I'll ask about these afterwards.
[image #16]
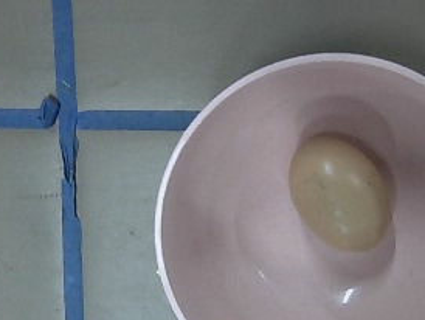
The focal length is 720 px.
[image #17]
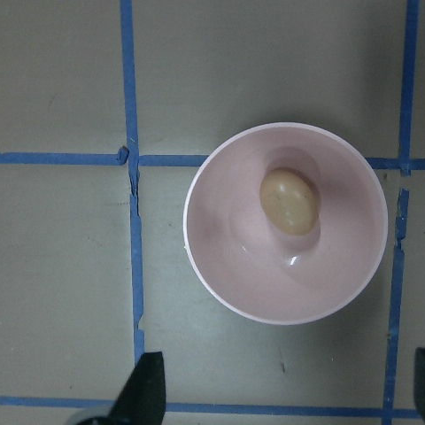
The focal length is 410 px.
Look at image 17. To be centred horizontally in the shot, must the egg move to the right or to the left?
left

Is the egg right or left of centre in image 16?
right

